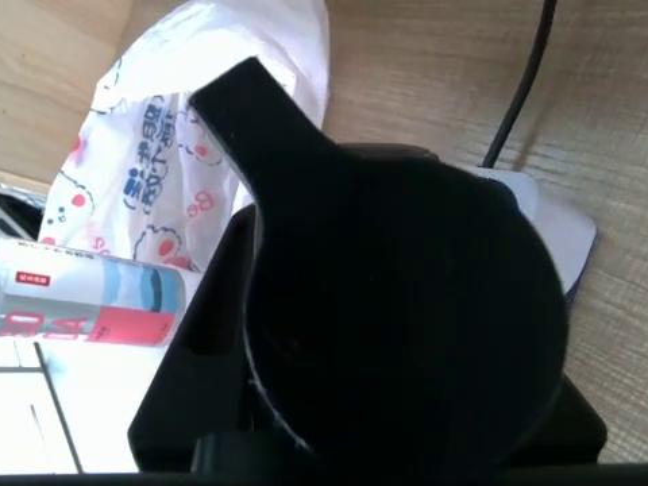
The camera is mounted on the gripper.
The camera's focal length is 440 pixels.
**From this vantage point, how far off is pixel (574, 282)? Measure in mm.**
176 mm

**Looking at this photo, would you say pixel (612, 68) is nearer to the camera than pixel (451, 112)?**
Yep

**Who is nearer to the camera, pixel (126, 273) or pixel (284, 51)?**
Pixel (284, 51)

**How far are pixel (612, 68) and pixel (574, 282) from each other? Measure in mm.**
96 mm

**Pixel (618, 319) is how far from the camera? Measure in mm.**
171 mm

